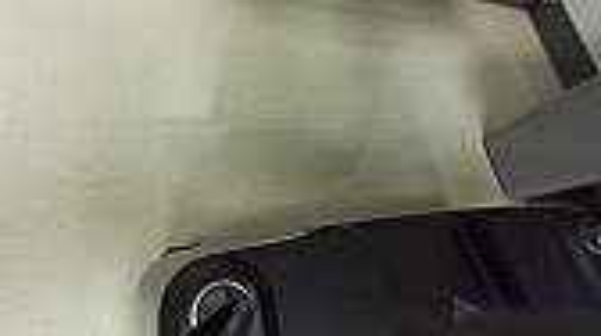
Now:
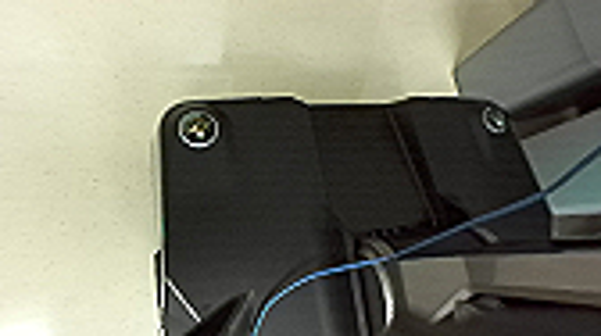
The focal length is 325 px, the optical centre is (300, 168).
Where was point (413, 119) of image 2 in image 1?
[501, 244]
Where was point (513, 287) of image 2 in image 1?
out of view
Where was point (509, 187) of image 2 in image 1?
out of view
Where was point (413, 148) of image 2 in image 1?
[505, 284]
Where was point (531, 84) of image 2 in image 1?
[589, 166]
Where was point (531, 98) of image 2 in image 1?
[588, 182]
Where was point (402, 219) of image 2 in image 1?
out of view
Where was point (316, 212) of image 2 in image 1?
out of view
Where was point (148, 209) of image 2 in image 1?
out of view
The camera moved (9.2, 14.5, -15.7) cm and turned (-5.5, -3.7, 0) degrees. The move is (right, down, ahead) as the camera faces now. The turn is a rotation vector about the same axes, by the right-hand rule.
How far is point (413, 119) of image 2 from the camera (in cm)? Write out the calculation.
Same point in image 1: (501, 244)
Lens distortion: small
Corrected for the turn = (501, 244) rotated by (5.5, 3.7, 0) degrees = (527, 214)
Parallax in x = 527 - 413 = 114 px
Pixels from centre = 527 - 300 = 227 px
Depth = (focal length * move right - pixels from centre * move ahead) / parallax = (325 * 9.2 - 227 * (-15.7)) / 114 = (2990 - (-3563.9)) / 114 = 6553.9 / 114 = 57.5 cm
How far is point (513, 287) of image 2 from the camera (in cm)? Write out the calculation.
Same point in image 1: out of view, so can't triangulate
Depth: about 24.3 cm
